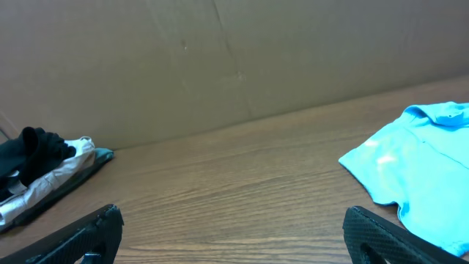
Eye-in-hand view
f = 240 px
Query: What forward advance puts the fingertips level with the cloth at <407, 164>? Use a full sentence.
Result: The fingertips would draw level with the cloth at <407, 164> after a forward move of 0.216 m.
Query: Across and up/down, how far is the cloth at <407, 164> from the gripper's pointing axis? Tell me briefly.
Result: The gripper should go 0.249 m right and 0.112 m down.
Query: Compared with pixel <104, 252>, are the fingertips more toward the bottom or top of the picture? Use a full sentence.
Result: The fingertips are nearer the top of the picture than pixel <104, 252>.
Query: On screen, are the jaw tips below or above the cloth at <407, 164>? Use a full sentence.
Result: In the image, the jaw tips are below the cloth at <407, 164>.
